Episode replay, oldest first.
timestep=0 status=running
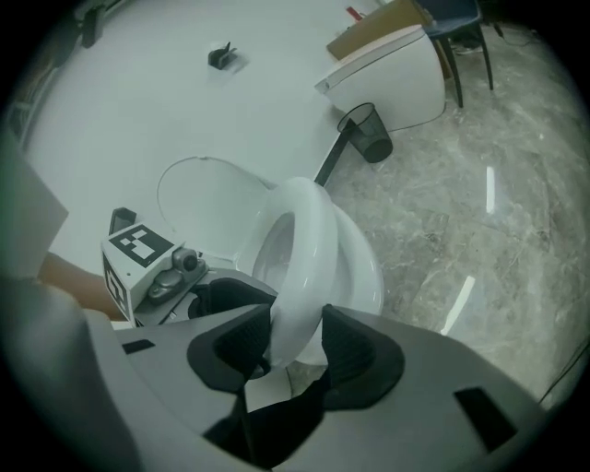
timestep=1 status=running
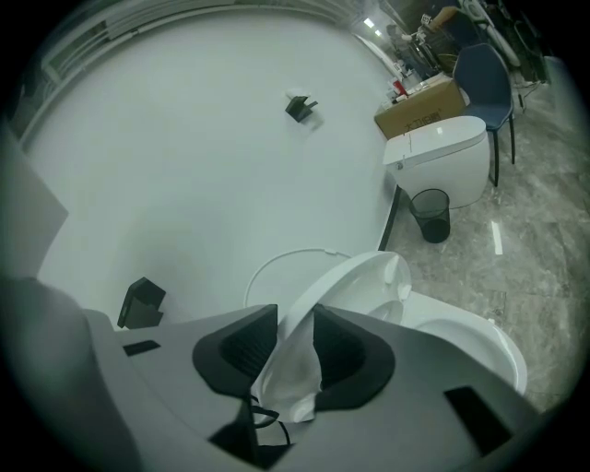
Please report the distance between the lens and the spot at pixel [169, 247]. 0.383 meters.
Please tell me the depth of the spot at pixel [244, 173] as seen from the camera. 0.500 meters.
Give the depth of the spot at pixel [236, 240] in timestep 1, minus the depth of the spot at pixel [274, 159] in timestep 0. -0.291 meters.
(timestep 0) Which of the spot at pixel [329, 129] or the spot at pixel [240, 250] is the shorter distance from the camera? The spot at pixel [240, 250].
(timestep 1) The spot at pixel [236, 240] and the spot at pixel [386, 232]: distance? 1.034 meters.
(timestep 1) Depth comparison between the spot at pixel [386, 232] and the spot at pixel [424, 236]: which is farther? The spot at pixel [386, 232].
